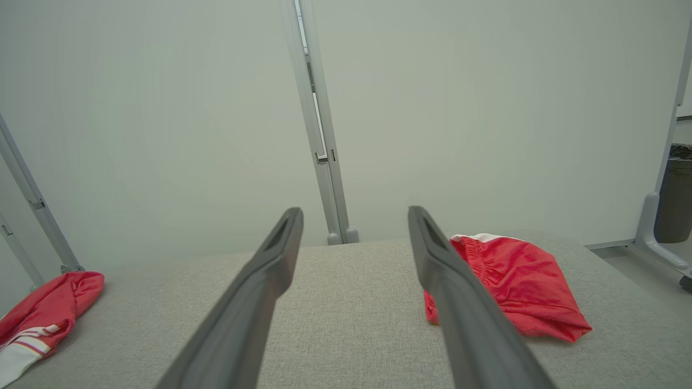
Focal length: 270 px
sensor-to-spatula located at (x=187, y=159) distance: spatula not found
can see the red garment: yes
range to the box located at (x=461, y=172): no box in this image
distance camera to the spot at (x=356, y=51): 656 mm
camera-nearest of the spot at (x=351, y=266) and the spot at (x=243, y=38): the spot at (x=351, y=266)
